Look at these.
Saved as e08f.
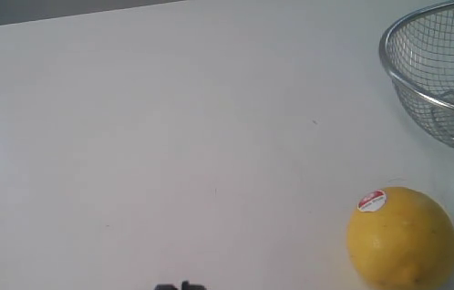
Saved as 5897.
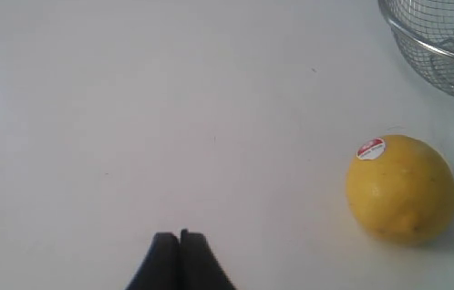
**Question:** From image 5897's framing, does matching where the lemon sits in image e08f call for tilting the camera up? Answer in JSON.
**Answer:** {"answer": "yes"}

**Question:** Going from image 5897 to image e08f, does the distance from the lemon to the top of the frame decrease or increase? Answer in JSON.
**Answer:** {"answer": "increase"}

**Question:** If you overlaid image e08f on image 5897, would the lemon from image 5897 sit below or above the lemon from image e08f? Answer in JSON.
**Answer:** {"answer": "above"}

